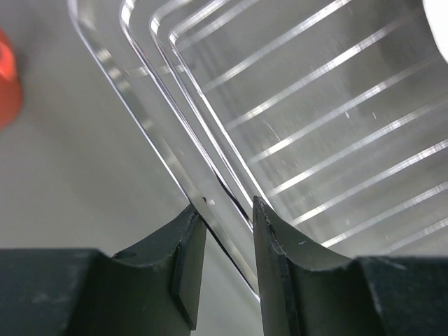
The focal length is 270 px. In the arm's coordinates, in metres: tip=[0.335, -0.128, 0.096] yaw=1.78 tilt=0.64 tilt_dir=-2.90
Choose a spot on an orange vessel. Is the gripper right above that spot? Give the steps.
Orange vessel: at (10, 84)
Spot straight below the gripper: (233, 169)
Offset right in the image ≈ -0.161 m
Offset up in the image ≈ 0.069 m
Image right, in the arm's axes = (cos(yaw), sin(yaw)) = (cos(1.78), sin(1.78)) = (-0.208, 0.978)
Image up, in the arm's axes = (-sin(yaw), cos(yaw)) = (-0.978, -0.208)
Move = offset right * image right + offset up * image up = -0.161 * (-0.208, 0.978) + 0.069 * (-0.978, -0.208) = (-0.034, -0.172) m
Goal = tip + move = (0.335, -0.128) + (-0.034, -0.172) = (0.301, -0.300) m
Distance to move = sqrt((-0.034)^2 + (-0.172)^2) = 0.175 m
Lined up (within 0.02 m)? 0.175 >= 0.02, so no
